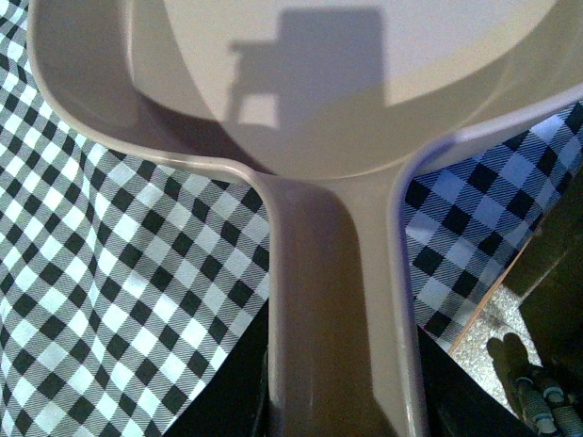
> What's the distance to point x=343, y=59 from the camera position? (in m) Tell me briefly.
The camera sees point x=343, y=59 at a depth of 0.167 metres.
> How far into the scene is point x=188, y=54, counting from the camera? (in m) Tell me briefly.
Along the camera's viewing axis, point x=188, y=54 is 0.187 metres out.
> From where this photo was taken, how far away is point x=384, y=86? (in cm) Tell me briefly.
Measured from the camera, point x=384, y=86 is 16.1 centimetres away.
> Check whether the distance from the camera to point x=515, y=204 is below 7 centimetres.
no
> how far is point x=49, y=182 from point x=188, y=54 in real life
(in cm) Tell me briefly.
As the crow flies, point x=188, y=54 to point x=49, y=182 is 11.3 centimetres.
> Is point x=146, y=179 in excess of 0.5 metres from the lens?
no
